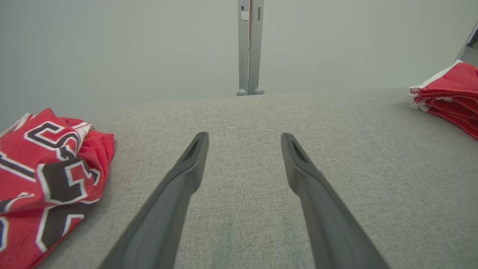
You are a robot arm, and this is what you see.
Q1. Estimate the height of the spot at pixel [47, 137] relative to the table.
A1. 0.059 m.

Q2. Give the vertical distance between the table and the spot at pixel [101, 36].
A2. 0.064 m.

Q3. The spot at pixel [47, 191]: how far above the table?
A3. 0.050 m.

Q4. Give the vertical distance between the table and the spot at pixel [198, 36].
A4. 0.047 m.

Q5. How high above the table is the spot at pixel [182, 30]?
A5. 0.065 m.

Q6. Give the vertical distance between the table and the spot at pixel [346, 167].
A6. 0.000 m.

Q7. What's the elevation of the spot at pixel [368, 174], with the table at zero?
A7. 0.000 m.

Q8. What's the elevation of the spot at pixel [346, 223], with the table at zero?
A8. 0.093 m.

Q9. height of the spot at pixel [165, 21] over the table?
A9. 0.091 m.

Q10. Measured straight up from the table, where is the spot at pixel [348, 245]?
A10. 0.094 m.

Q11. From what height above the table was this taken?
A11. 0.150 m.

